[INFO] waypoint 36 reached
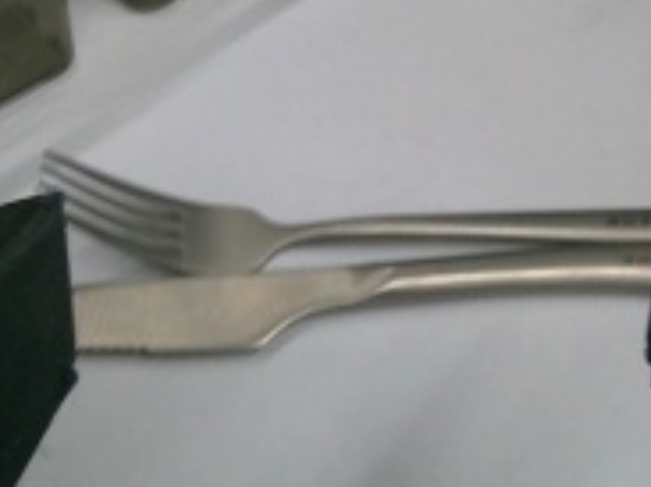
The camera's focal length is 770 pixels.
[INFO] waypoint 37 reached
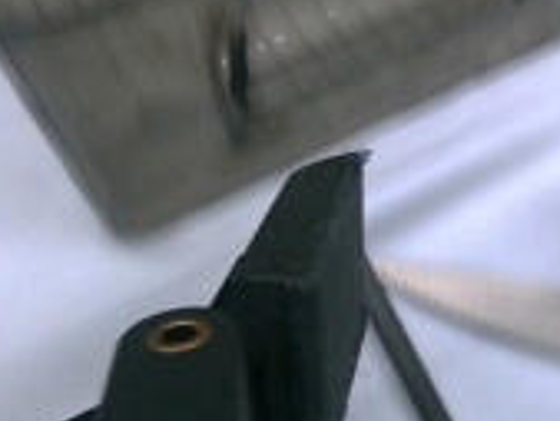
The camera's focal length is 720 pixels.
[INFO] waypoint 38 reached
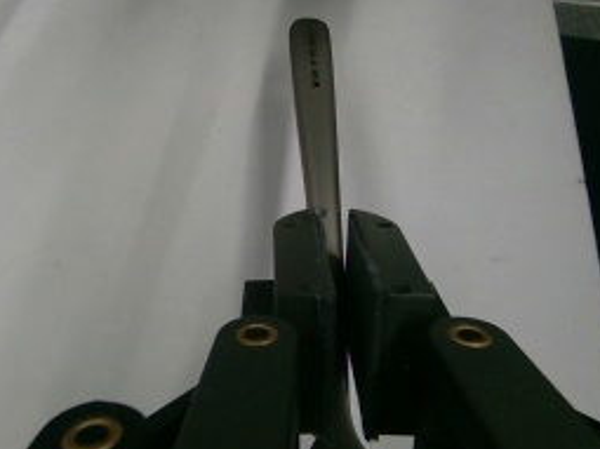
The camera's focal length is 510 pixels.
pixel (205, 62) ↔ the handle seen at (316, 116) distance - 9.9 cm
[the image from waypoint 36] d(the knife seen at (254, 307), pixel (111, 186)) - 5.4 cm
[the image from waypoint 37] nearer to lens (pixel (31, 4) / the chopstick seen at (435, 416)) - the chopstick seen at (435, 416)
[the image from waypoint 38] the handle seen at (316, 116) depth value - 12.8 cm
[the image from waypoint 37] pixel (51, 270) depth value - 19.6 cm
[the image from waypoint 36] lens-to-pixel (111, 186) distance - 21.3 cm
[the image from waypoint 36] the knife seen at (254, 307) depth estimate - 19.8 cm
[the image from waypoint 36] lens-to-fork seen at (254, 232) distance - 21.1 cm
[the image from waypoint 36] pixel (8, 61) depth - 22.1 cm
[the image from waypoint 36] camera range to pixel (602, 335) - 20.8 cm
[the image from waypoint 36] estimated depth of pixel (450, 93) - 25.8 cm
